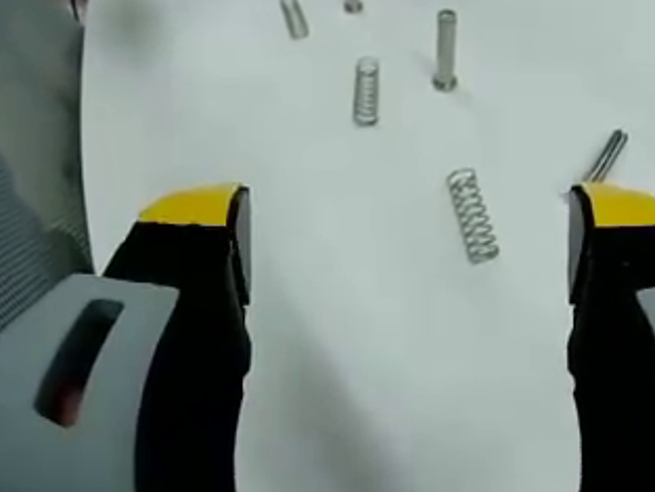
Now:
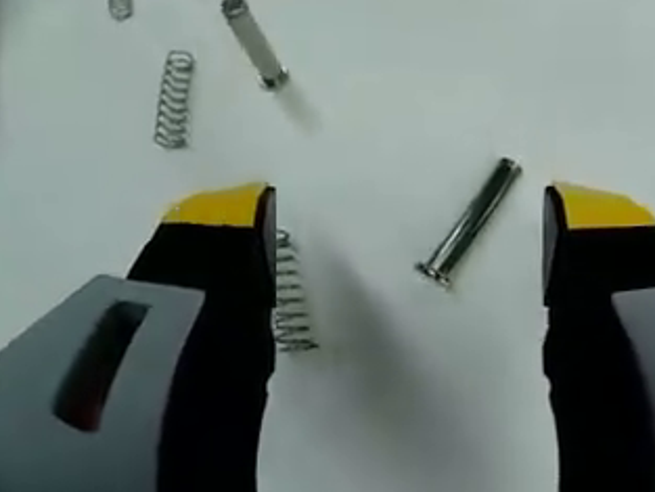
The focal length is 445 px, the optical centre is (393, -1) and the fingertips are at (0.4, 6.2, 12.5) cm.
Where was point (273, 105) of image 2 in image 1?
[447, 101]
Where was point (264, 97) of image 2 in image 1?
[438, 95]
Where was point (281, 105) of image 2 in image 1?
[454, 102]
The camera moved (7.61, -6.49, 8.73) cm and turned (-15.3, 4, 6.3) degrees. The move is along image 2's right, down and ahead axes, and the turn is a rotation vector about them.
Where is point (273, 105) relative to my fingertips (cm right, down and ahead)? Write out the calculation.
Match in image 1: (447, 101)
Lens distortion: small
With the camera's turn undone = (447, 101) rotated by (15.3, -4, -6.3) degrees = (419, -24)
Shift in x = 419 - 273 = 146 px
Pixels from centre = 419 - 393 = 26 px
Depth = (focal length · move right - pixels from centre · move ahead) / shift = (445 · 7.61 - 26 · 8.73) / 146 = (3386.45 - 226.98) / 146 = 3159.47 / 146 = 21.6 cm
Right of the camera ≈ -6.1 cm
Down from the camera ≈ 5.4 cm
Offset = (right, down, depth) - fingertips = (-6.1, 5.4, 21.6) - (0.4, 6.2, 12.5) = (-6.5, -0.8, 9.1) cm
Is that point where the fingertips would close? no
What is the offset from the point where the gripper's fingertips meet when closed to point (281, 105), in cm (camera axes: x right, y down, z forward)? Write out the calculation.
Match in image 1: (454, 102)
Lens distortion: small
With the camera's turn undone = (454, 102) rotated by (15.3, -4, -6.3) degrees = (426, -24)
Shift in x = 426 - 281 = 145 px
Pixels from centre = 426 - 393 = 33 px
Depth = (focal length · move right - pixels from centre · move ahead) / shift = (445 · 7.61 - 33 · 8.73) / 145 = (3386.45 - 288.09) / 145 = 3098.36 / 145 = 21.4 cm
Right of the camera ≈ -5.6 cm
Down from the camera ≈ 5.3 cm
Offset = (right, down, depth) - fingertips = (-5.6, 5.3, 21.4) - (0.4, 6.2, 12.5) = (-6.0, -0.9, 8.9) cm
Is that point where the fingertips would close? no
